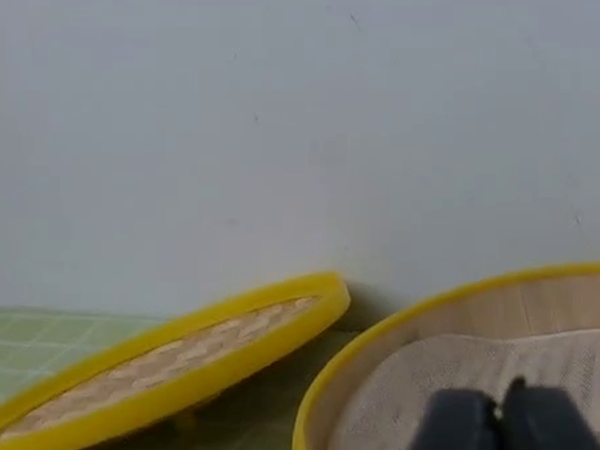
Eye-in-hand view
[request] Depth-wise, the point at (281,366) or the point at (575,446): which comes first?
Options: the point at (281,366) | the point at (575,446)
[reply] the point at (575,446)
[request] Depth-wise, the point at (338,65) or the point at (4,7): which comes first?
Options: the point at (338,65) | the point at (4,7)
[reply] the point at (338,65)
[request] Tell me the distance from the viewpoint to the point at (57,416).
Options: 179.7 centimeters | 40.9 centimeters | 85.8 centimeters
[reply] 85.8 centimeters
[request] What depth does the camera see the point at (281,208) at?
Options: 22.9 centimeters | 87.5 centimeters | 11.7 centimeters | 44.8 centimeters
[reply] 87.5 centimeters
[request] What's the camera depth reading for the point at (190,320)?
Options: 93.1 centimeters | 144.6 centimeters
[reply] 93.1 centimeters
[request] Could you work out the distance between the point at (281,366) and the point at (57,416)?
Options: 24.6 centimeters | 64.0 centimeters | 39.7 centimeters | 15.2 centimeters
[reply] 15.2 centimeters
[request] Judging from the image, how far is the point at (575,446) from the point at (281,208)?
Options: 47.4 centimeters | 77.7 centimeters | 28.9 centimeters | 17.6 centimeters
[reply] 77.7 centimeters
